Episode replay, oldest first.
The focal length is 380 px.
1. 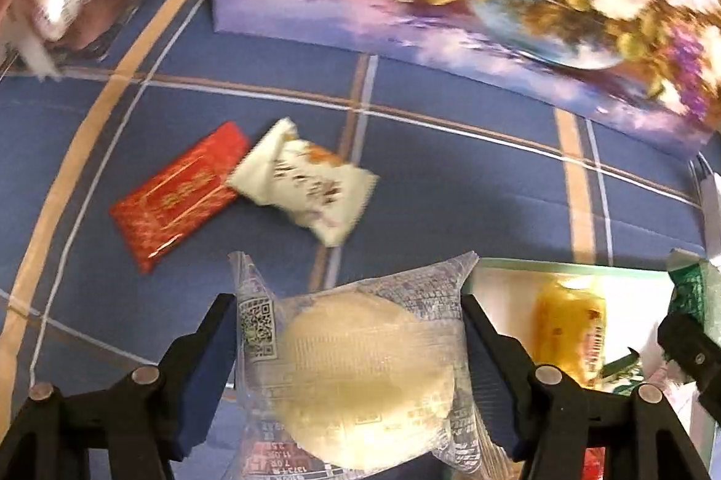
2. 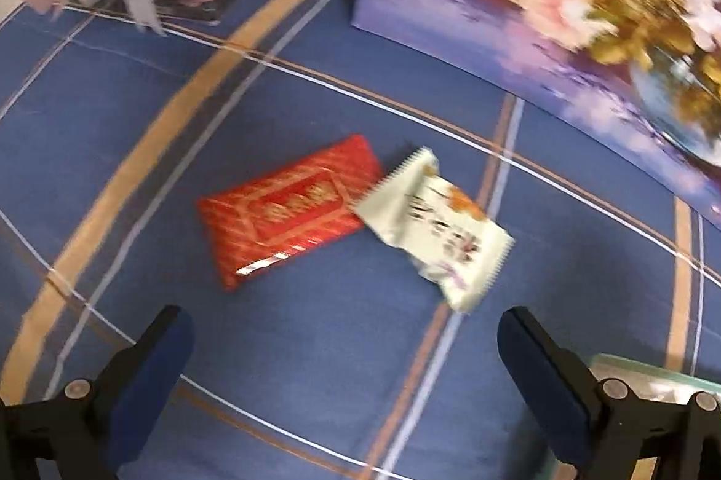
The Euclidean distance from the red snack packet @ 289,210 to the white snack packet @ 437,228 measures 8.6 centimeters.
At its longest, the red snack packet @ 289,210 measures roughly 11.4 centimeters.
